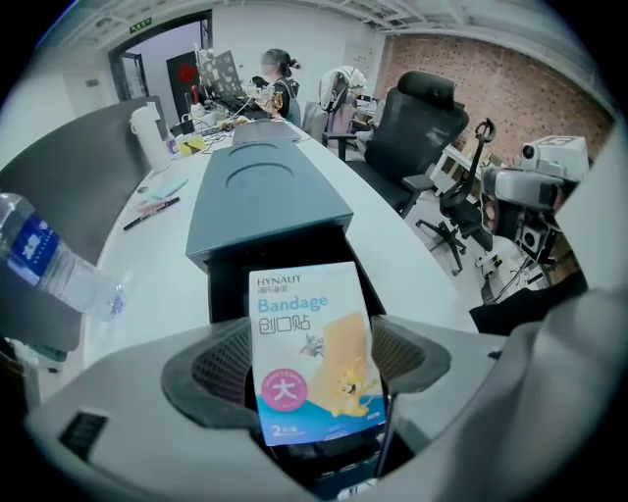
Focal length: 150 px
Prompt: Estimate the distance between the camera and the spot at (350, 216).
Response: Approximately 135 mm.

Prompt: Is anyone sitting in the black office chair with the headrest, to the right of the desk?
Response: No, it's empty

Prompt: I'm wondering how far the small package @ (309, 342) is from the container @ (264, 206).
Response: Estimated: 116 mm.

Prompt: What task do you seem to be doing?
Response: Moving a bandage box into or out of a dark grey case

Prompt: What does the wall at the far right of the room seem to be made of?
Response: Brick

